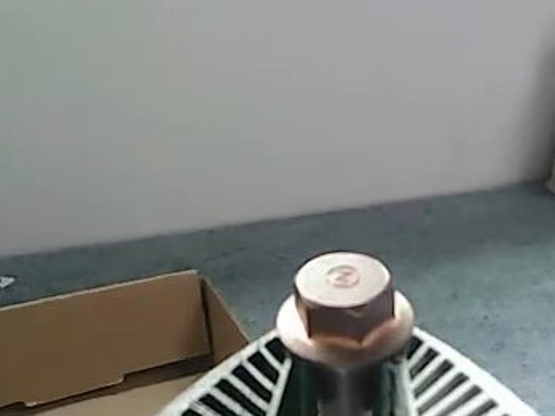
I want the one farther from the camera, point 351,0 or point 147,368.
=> Point 351,0.
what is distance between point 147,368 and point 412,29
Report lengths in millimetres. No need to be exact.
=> 330 millimetres.
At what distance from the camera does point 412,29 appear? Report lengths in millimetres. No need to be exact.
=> 566 millimetres.
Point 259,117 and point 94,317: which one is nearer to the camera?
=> Point 94,317.
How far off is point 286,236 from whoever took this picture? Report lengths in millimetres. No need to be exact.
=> 568 millimetres.
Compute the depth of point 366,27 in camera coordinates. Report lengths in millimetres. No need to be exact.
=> 549 millimetres.
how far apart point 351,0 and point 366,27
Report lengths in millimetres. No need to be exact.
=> 25 millimetres.
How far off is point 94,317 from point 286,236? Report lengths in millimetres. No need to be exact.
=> 208 millimetres.
